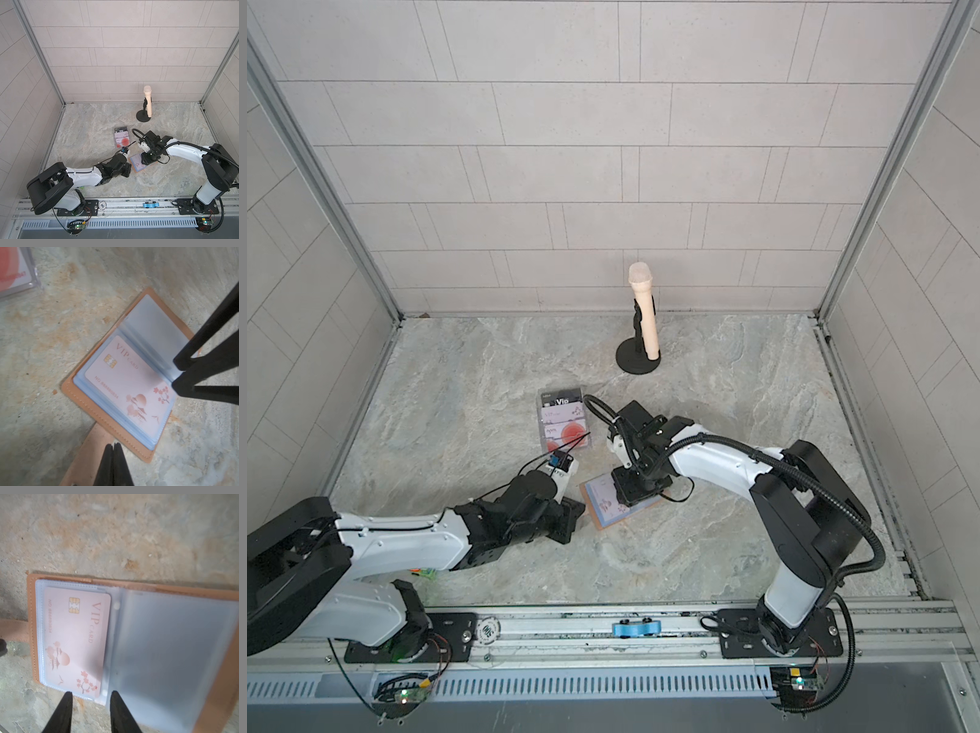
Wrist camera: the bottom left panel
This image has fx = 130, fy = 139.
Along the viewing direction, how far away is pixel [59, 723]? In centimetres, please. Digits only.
5.8
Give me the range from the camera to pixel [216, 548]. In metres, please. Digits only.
0.094
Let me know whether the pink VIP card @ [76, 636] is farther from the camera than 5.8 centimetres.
Yes
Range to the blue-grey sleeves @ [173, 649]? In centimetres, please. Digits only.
10.6
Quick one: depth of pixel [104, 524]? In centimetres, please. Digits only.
9.6
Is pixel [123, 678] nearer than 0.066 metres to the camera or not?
No
